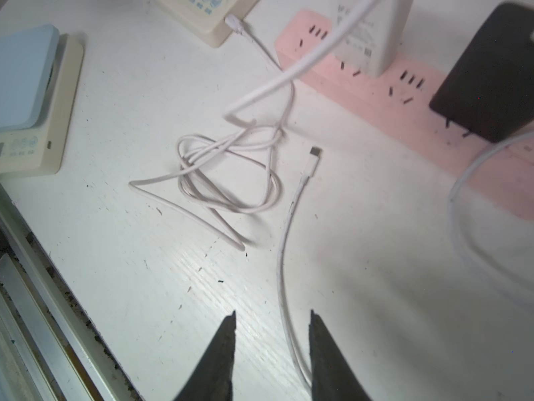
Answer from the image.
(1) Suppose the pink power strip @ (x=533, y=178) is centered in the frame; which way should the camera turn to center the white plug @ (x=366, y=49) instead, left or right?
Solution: Left.
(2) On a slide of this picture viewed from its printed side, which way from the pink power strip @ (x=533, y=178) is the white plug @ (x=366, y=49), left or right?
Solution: Left.
